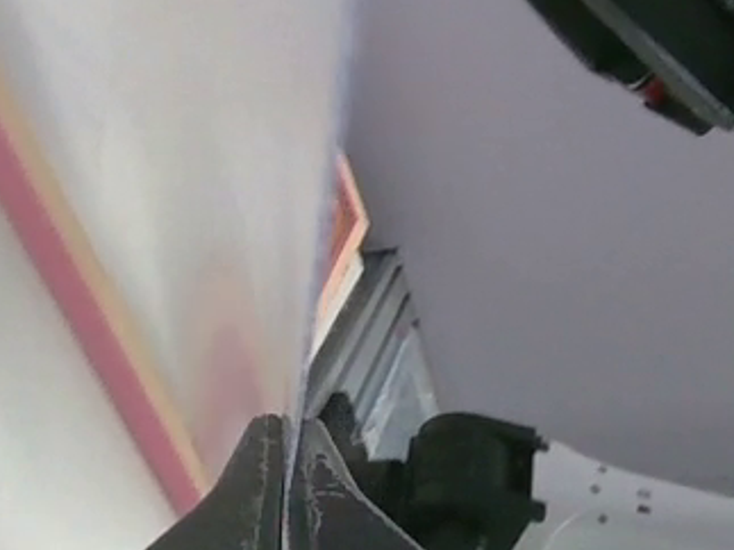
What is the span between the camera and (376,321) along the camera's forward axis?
770 mm

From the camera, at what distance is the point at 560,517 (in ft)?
1.687

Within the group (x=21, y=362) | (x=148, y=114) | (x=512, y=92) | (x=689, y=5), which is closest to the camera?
(x=689, y=5)

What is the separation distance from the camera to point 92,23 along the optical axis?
0.457m

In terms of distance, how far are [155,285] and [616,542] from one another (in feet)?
0.983

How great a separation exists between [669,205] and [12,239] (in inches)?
21.89

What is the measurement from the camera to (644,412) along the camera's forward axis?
0.849m

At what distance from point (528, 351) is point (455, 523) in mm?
361

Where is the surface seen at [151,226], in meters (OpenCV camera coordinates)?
(-0.118, -0.026, 0.477)

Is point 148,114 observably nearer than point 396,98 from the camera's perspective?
Yes

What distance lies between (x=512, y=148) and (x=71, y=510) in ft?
1.669

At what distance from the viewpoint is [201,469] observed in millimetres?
461

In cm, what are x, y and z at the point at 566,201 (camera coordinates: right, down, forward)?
(16.9, -6.2, 77.6)

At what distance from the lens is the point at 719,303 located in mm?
784

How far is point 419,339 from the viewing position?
871mm

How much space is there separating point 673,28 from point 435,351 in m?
0.622

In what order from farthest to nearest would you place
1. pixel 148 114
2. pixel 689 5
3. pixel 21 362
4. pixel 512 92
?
pixel 512 92
pixel 148 114
pixel 21 362
pixel 689 5

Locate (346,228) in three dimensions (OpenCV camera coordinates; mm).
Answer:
(-18, -37, 717)

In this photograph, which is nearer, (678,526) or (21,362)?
(21,362)

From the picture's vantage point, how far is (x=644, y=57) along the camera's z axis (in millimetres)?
277

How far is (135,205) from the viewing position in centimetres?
46.7

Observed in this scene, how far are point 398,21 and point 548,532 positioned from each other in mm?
431

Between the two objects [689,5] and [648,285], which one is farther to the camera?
[648,285]
